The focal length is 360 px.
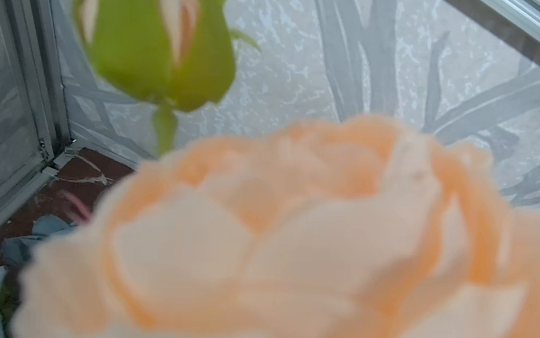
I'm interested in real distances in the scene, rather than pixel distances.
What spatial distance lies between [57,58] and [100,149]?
120 mm

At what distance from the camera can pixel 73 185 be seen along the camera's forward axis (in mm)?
500

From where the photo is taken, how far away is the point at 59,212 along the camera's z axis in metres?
0.47

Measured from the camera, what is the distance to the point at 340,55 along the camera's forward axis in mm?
373

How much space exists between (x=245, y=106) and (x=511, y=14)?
11.25 inches

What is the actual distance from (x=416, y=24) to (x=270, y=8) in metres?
0.14

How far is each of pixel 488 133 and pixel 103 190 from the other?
0.47 metres

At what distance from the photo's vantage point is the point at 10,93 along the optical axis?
19.32 inches

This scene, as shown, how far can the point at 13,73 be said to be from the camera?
0.48 meters

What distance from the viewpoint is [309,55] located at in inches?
15.17

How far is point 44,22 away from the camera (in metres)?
0.45

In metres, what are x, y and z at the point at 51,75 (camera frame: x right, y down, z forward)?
(-0.245, -0.096, 0.494)

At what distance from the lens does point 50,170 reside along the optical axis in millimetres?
523

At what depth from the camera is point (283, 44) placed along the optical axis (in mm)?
388

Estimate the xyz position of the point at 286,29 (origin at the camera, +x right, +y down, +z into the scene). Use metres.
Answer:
(0.021, -0.127, 0.378)

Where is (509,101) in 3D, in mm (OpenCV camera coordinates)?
(245, -66, 336)
